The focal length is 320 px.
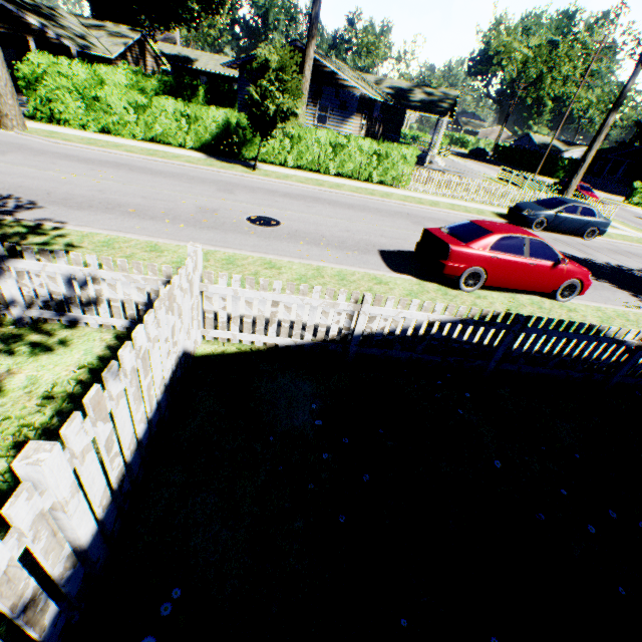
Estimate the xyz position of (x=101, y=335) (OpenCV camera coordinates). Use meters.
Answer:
(-3.37, 0.22, 4.93)

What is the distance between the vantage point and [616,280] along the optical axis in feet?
39.4

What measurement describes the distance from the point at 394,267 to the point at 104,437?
8201 millimetres

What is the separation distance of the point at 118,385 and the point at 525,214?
62.9 ft

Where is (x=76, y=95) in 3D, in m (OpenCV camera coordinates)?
(-12.46, -11.49, 16.38)

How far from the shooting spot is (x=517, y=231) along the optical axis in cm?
825

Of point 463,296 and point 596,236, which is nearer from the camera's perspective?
point 463,296

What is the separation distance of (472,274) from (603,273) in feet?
27.3

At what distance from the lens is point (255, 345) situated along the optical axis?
532 cm

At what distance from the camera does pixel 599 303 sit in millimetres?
9789

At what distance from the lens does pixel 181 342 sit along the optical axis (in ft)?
13.3

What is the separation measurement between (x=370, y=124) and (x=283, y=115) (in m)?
16.9

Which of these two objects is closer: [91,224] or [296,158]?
[91,224]

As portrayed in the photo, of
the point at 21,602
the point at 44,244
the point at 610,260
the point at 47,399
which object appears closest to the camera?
the point at 21,602

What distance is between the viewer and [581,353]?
566 cm

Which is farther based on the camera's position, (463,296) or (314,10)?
(314,10)

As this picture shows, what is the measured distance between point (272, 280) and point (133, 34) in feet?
111

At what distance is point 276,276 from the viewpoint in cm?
730

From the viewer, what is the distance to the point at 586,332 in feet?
17.7

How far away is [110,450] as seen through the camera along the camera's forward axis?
2525mm

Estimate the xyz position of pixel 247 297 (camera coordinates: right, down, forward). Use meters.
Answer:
(-1.09, -0.35, 4.75)

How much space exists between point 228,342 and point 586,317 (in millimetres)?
9107

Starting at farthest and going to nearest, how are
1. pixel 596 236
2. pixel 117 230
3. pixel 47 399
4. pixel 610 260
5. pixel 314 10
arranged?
pixel 314 10
pixel 596 236
pixel 610 260
pixel 117 230
pixel 47 399
